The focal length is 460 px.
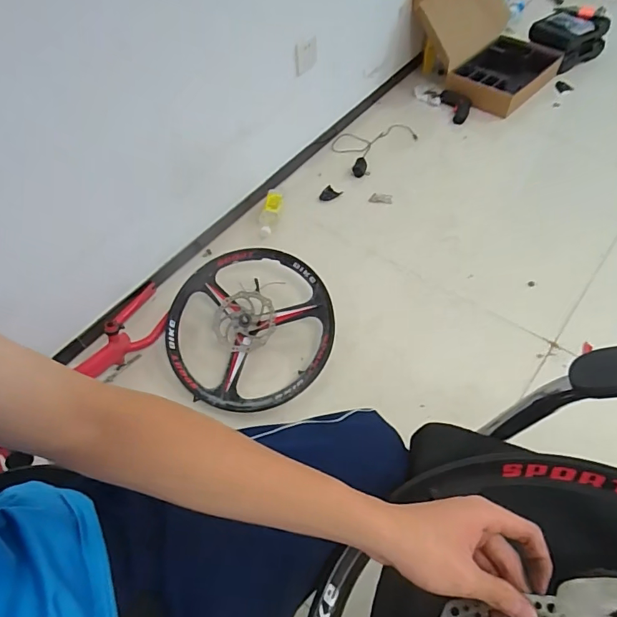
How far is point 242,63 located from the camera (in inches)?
55.47

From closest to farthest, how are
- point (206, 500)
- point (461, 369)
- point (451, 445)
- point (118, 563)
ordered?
point (206, 500), point (118, 563), point (451, 445), point (461, 369)

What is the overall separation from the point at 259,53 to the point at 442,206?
709 mm

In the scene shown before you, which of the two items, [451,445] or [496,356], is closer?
[451,445]

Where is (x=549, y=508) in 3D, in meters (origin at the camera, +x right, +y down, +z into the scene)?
(0.232, 0.194, 0.453)

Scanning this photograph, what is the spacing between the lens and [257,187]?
146.4cm

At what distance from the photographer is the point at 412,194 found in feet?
4.948

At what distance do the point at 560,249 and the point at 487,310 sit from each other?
32.8 cm

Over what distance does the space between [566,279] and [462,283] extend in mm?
270

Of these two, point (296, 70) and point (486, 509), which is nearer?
point (486, 509)

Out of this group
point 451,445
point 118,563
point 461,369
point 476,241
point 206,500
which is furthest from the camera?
point 476,241

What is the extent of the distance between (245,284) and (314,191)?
431 mm

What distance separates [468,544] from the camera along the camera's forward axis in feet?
1.156

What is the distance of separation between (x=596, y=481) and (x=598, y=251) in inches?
42.63

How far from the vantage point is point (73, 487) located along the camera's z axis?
48.1cm

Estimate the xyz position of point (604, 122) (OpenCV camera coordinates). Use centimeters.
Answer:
(103.7, -65.4, 170.9)

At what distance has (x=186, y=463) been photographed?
1.106 feet

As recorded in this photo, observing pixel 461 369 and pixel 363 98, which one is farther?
pixel 363 98

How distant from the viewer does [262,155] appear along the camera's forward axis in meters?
1.796

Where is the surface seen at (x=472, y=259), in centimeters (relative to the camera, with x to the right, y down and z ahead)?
(45.6, -13.5, 132.4)

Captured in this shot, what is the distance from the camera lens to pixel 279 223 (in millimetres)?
1431

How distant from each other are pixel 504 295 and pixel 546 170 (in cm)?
57.7

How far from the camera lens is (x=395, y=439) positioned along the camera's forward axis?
0.563 meters
